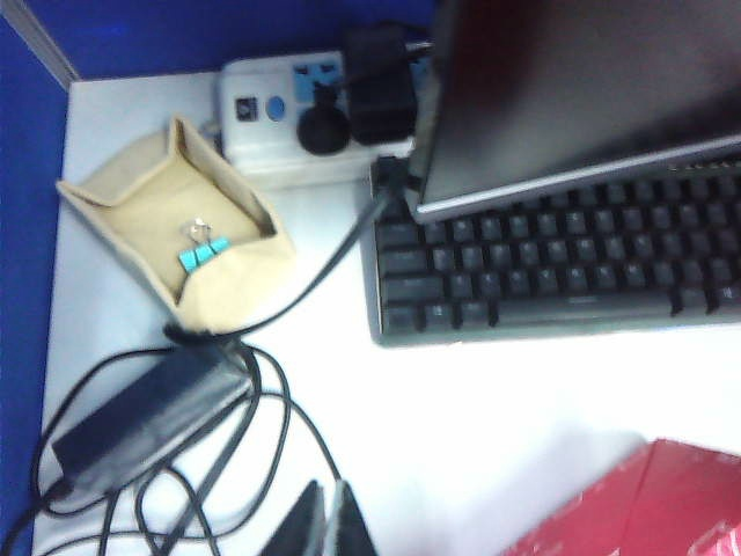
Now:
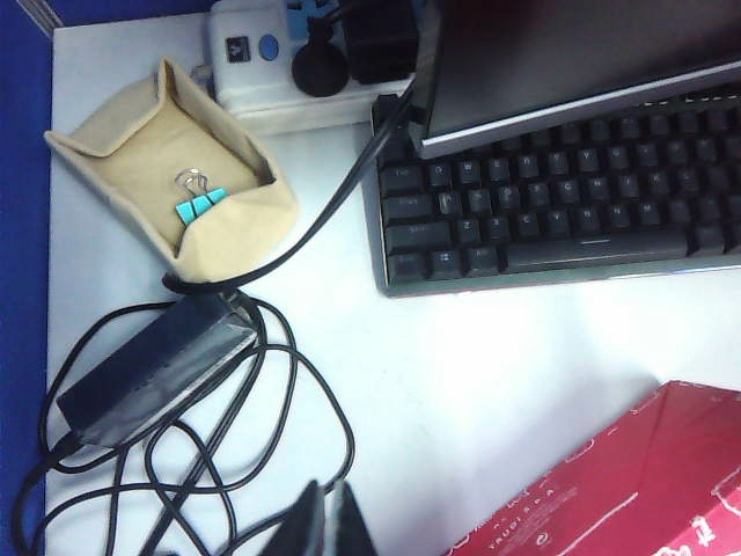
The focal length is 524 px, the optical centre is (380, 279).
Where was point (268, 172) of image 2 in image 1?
[269, 224]
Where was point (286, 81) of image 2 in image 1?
[291, 140]
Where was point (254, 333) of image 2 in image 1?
[249, 381]
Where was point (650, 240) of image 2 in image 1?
[635, 300]
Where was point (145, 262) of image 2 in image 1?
[146, 308]
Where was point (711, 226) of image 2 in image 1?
[694, 288]
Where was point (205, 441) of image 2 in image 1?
[195, 489]
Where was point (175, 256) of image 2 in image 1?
[176, 303]
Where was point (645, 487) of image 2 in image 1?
[628, 543]
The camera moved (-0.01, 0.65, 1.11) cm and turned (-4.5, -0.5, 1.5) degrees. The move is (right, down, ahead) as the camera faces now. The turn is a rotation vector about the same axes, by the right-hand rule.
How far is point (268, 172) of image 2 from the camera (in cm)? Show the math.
Same point in image 1: (269, 224)
Lens distortion: small
Corrected for the turn = (269, 224) rotated by (4.5, 0.5, -1.5) degrees = (271, 185)
Disparity in y = 185 - 172 = 13 px
Pixels from centre = 185 - 279 = -94 px
Depth = (focal length * move down - pixels from centre * move ahead) / disparity = (524 * 0.65 - (-94) * 1.11) / 13 = (340.6 - (-104.34)) / 13 = 444.94 / 13 = 34.2 cm
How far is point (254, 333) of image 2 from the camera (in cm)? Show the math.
Same point in image 1: (249, 381)
Lens distortion: small
Corrected for the turn = (249, 381) rotated by (4.5, 0.5, -1.5) degrees = (258, 342)
Disparity in y = 342 - 333 = 9 px, too small to triangulate
Depth: about 33.6 cm
